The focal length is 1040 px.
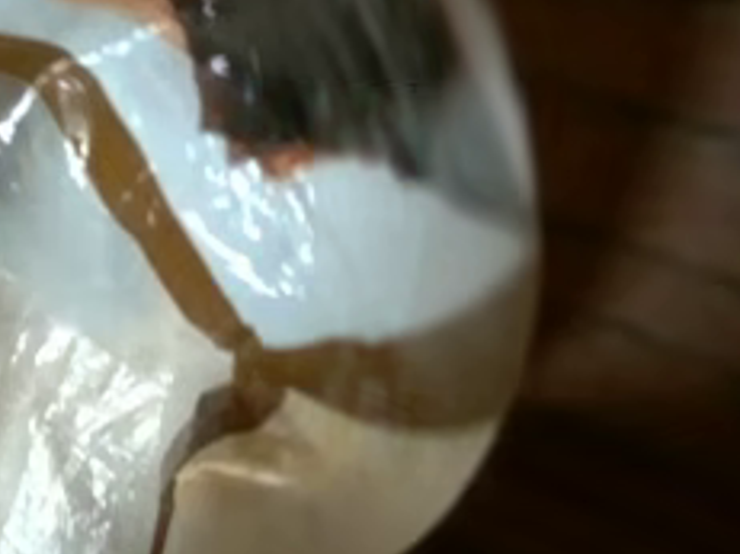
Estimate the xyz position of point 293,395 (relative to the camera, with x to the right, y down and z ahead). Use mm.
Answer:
(-7, 10, 86)

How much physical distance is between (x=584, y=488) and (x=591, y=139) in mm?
26

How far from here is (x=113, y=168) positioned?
0.278ft

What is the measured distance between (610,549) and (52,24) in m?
0.060

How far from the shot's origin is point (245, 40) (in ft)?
0.257

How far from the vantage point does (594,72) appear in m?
0.070

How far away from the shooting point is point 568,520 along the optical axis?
80mm

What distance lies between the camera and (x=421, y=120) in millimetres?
76

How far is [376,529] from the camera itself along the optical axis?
87mm

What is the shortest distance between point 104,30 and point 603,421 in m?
0.048

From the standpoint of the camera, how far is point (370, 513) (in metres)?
0.086

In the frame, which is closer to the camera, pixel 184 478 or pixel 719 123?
pixel 719 123

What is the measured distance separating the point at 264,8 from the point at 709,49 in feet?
0.101

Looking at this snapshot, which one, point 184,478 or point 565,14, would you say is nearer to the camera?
point 565,14

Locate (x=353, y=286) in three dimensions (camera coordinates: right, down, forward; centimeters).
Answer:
(-0.2, 0.1, 8.1)

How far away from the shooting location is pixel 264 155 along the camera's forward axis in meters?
0.081

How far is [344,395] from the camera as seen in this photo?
0.277 ft

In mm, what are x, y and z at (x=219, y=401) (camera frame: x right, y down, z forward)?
(-13, 11, 88)

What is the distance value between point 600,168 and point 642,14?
1.0 centimetres
